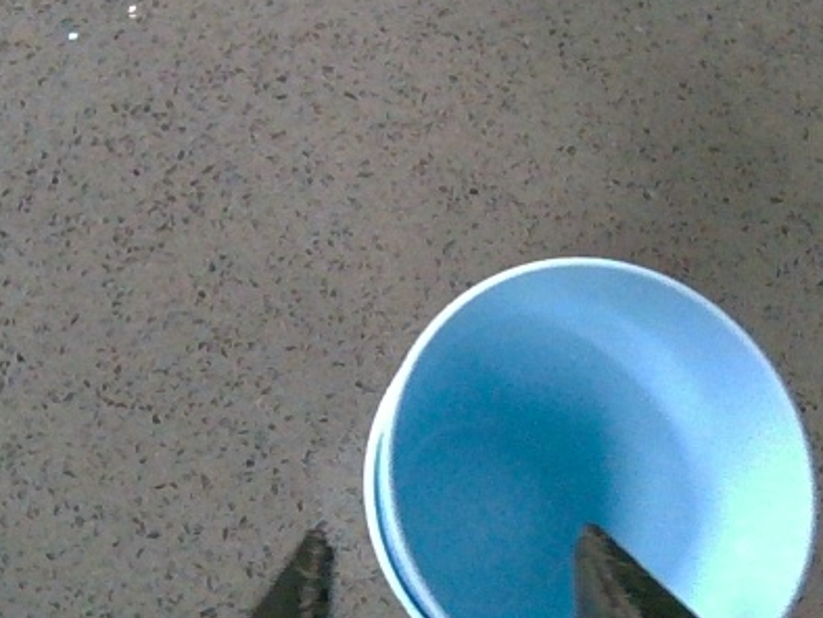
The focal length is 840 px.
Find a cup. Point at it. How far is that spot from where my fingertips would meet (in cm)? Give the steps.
Where the fingertips would meet: pixel (452, 549), depth ≈ 10.0 cm
Cup: pixel (629, 368), depth ≈ 17.5 cm
Forward = object depth - fingertip depth = 17.5 - 10.0 = 7.5 cm
Right of the fingertips ≈ 4.3 cm
Down from the fingertips ≈ -2.1 cm
Distance = √(forward² + right² + down²) = √(7.5² + 4.3² + (-2.1)²) = 8.9 cm
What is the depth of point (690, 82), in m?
0.28
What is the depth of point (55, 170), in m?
0.24
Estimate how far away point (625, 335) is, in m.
0.17
